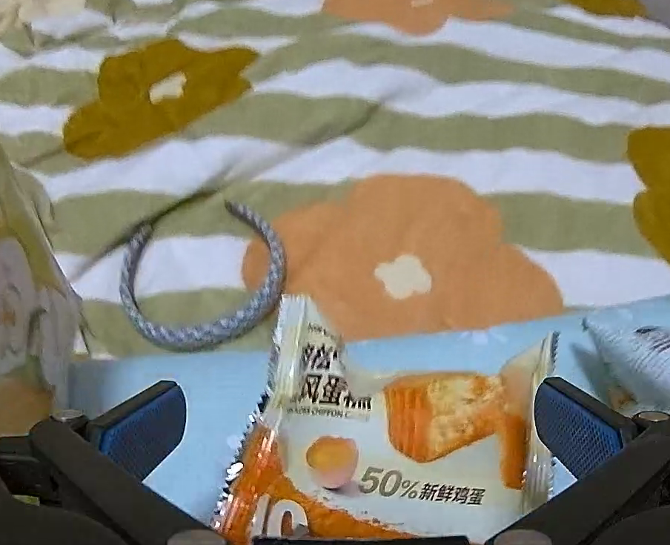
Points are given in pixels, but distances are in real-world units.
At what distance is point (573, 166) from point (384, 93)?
237mm

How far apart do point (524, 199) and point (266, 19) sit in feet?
1.463

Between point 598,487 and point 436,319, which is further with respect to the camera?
point 436,319

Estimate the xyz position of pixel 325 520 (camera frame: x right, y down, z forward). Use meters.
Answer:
(-0.003, 0.073, 0.152)

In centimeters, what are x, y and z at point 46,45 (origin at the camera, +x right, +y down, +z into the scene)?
(-44.1, -33.8, 70.1)

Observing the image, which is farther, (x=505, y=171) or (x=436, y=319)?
(x=505, y=171)

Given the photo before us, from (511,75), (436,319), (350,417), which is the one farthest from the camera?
(511,75)

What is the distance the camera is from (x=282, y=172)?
55.6 cm

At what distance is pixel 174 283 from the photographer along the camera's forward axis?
485mm

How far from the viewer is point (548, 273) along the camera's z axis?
19.62 inches

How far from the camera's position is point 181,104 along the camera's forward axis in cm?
61.3

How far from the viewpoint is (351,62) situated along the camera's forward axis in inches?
25.36

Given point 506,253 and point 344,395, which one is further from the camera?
point 506,253

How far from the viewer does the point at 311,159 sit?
568 mm

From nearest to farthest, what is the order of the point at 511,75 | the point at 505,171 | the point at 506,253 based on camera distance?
1. the point at 506,253
2. the point at 505,171
3. the point at 511,75

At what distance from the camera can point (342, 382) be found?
6.72 inches

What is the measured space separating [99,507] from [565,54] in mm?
810

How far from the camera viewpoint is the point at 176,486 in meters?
0.201

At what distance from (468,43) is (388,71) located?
14.6 cm

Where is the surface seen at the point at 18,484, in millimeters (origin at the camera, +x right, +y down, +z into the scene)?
(-59, 39, 84)

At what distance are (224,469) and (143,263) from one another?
1.106 ft

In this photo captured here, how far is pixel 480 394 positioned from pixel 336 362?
1.88 inches

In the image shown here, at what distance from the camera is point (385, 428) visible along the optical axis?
16.0 cm
